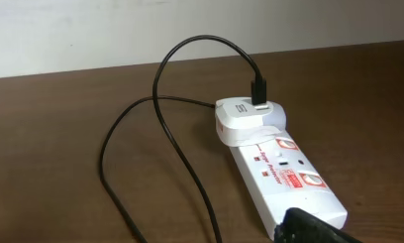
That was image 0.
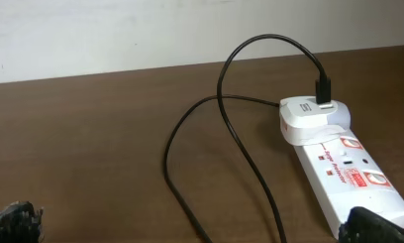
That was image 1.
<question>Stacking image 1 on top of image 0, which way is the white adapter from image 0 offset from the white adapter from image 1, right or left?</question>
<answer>left</answer>
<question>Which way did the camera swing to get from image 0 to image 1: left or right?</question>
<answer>left</answer>
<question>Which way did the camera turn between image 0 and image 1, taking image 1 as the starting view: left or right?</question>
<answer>right</answer>
